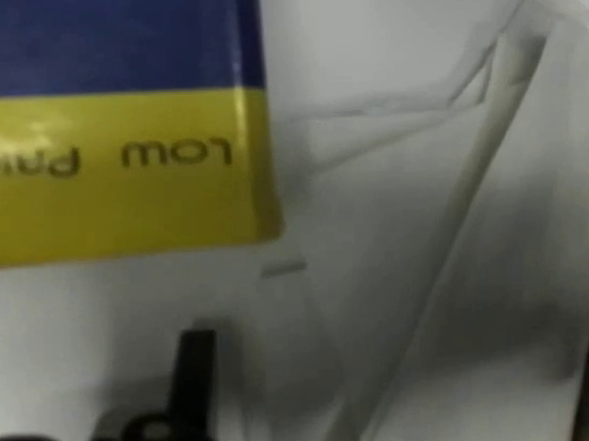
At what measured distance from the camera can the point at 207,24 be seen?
117 millimetres

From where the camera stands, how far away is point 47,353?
0.15 m

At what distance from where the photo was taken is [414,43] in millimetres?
172

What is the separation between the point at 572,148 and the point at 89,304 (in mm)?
113

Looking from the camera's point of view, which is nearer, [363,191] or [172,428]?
[172,428]

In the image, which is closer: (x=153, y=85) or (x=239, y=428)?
(x=153, y=85)

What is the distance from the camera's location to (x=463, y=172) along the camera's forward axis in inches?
6.94

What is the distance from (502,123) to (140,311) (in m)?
0.09

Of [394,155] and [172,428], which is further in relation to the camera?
[394,155]

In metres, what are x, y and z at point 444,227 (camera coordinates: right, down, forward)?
(0.033, 0.002, 0.175)

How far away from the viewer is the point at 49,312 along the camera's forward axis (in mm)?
153

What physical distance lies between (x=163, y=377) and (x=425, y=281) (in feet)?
0.20

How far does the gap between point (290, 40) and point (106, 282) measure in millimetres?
62

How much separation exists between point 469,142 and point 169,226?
0.09 meters

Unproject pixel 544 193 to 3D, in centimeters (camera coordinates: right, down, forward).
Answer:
(5.6, -0.6, 18.2)

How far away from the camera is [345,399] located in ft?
0.56

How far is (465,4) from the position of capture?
175 millimetres

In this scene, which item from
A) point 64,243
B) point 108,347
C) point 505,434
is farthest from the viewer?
point 505,434

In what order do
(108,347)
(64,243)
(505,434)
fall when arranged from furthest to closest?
(505,434), (108,347), (64,243)

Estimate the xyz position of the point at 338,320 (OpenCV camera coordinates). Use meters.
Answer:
(0.009, 0.022, 0.170)

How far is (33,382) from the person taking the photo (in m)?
0.15

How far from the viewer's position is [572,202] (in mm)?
184

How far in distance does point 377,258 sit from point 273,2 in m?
0.06
